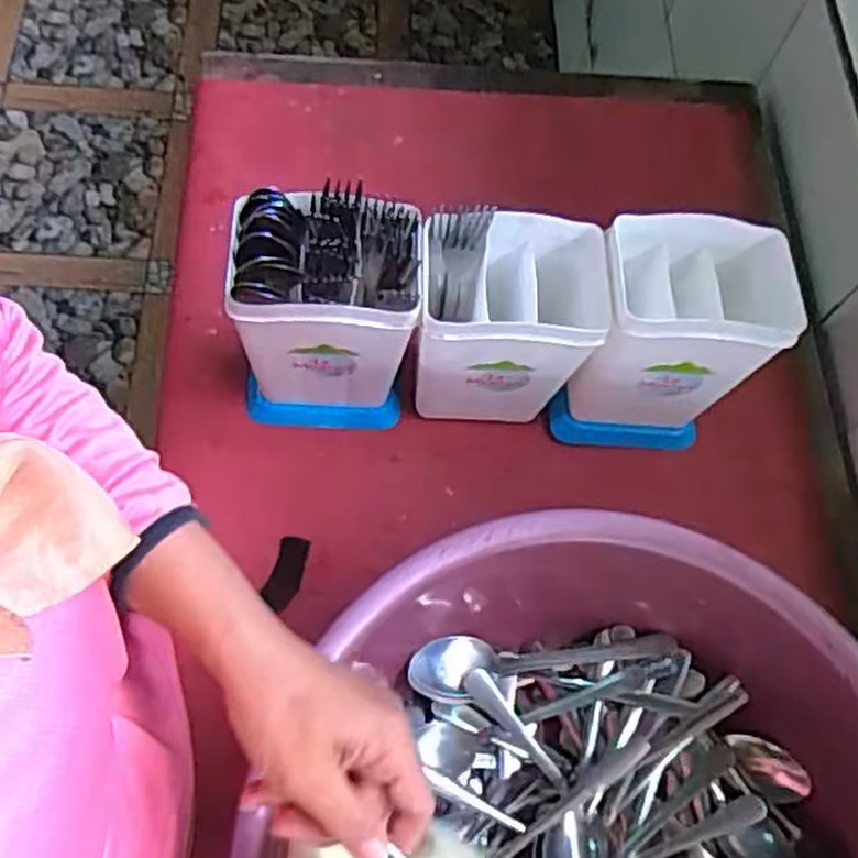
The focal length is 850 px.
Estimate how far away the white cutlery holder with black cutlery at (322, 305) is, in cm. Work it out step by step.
Edges: (327, 182), (327, 427)
True size parallel to the image plane ~ 17.5 cm
Size in the image = 427 - 182 = 245 px
Distance = focal length * true size / size in the image = 850 * 17.5 / 245 = 60.7 cm
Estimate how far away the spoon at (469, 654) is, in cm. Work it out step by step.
Edges: (410, 657), (671, 654)
True size parallel to the image plane ~ 17.7 cm
Size in the image = sqrt((671 - 410)**2 + (657 - 654)**2) = 261 px
Distance = focal length * true size / size in the image = 850 * 17.7 / 261 = 57.6 cm
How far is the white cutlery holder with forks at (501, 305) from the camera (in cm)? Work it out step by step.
Edges: (512, 210), (512, 422)
True size parallel to the image plane ~ 15.6 cm
Size in the image = 422 - 210 = 212 px
Distance = focal length * true size / size in the image = 850 * 15.6 / 212 = 62.5 cm
